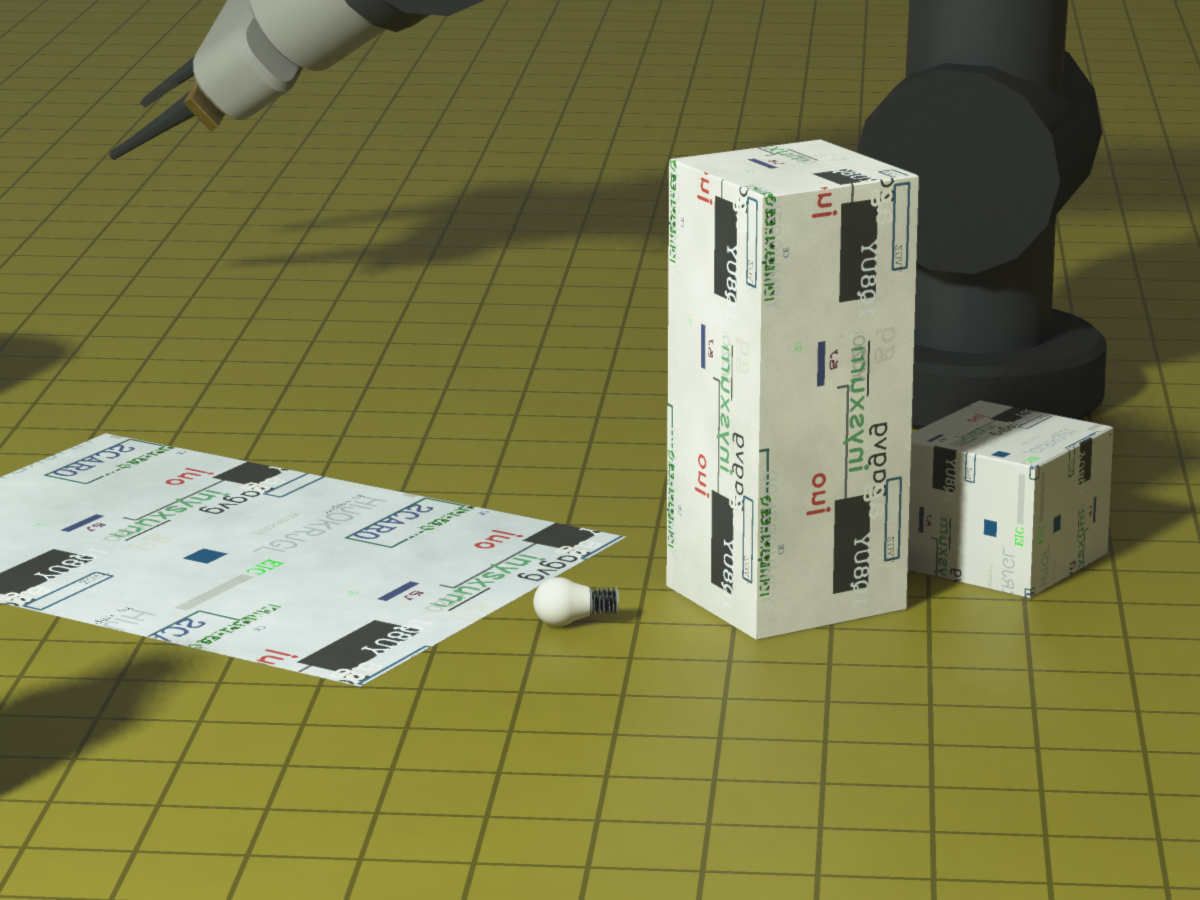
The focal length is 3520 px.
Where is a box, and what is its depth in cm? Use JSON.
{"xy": [790, 385], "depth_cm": 143.5}
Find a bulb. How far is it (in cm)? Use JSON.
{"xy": [571, 601], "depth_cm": 146.8}
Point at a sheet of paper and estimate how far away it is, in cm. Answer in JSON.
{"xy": [263, 557], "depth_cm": 155.9}
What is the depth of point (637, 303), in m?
1.956
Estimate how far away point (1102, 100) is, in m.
2.455
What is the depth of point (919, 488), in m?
1.528
